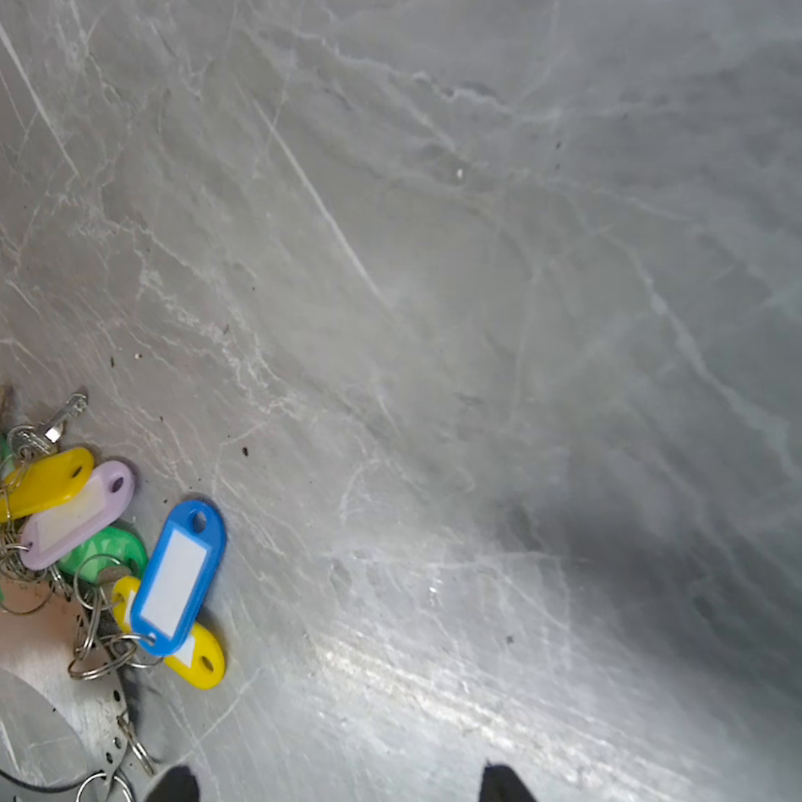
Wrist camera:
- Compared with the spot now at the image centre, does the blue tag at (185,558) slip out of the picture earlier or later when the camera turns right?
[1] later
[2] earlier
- 2
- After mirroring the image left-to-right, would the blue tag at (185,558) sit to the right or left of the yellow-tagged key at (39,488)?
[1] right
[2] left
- 2
